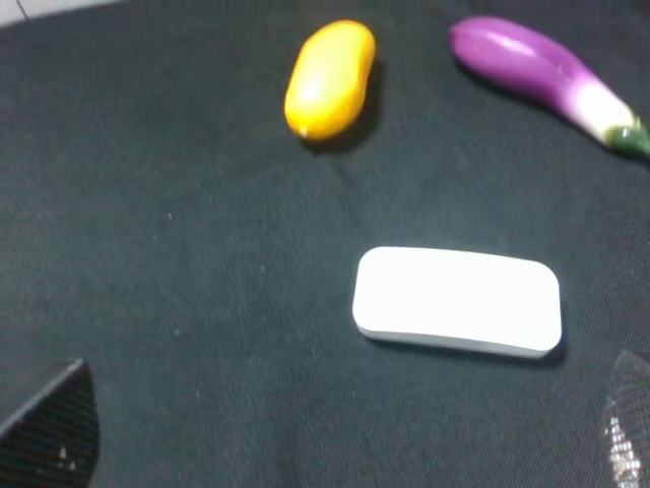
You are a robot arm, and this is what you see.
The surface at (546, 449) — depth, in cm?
37.4 cm
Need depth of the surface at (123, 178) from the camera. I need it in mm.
512 mm
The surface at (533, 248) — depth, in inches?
17.8 in
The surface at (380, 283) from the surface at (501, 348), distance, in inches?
3.5 in
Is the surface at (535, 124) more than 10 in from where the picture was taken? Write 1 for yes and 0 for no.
1
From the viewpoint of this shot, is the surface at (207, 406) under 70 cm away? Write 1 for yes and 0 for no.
1
